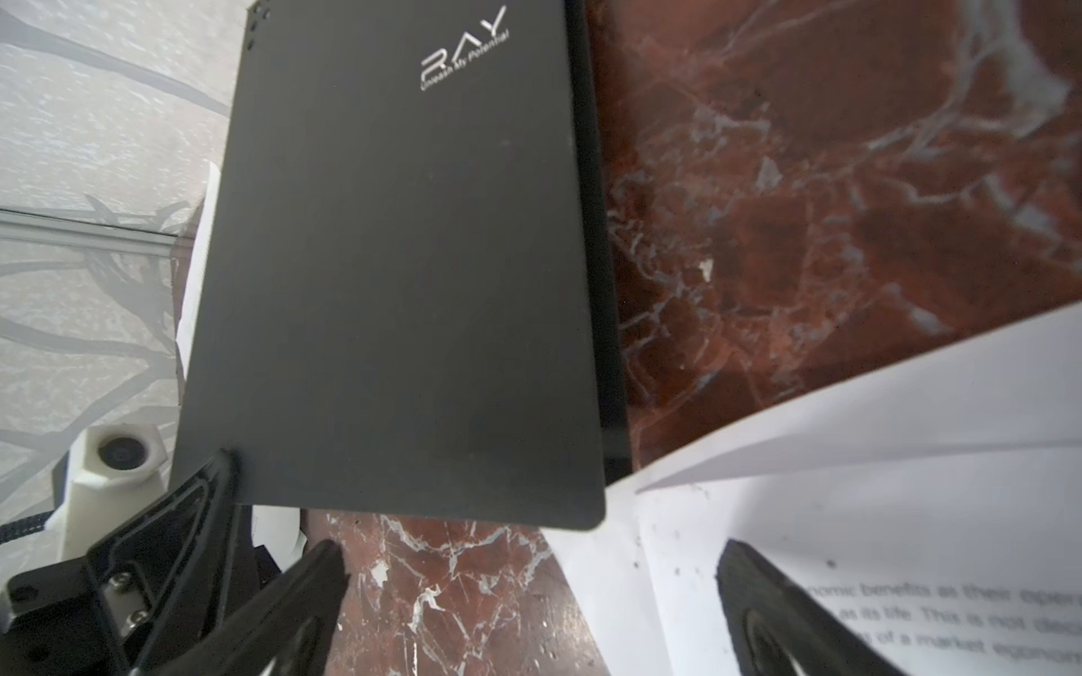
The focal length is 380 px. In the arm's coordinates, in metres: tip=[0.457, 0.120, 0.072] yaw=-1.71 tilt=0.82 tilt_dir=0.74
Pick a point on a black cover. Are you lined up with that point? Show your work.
Black cover: at (403, 343)
Going straight down, the gripper lands at: (566, 528)
Error right in the picture: about -0.068 m
Error up in the picture: about 0.050 m
Picture right, in the arm's axes = (cos(yaw), sin(yaw)) = (cos(-1.71), sin(-1.71)) = (-0.139, -0.990)
Picture up, in the arm's axes = (-sin(yaw), cos(yaw)) = (0.990, -0.139)
Move = error right * picture right + error up * picture up = -0.068 * (-0.139, -0.990) + 0.050 * (0.990, -0.139) = (0.059, 0.060) m
Target = tip + move = (0.457, 0.120) + (0.059, 0.060) = (0.516, 0.180) m
Distance to move = sqrt(0.059^2 + 0.060^2) = 0.084 m
Lined up (within 0.02 m)? 0.084 >= 0.02, so no
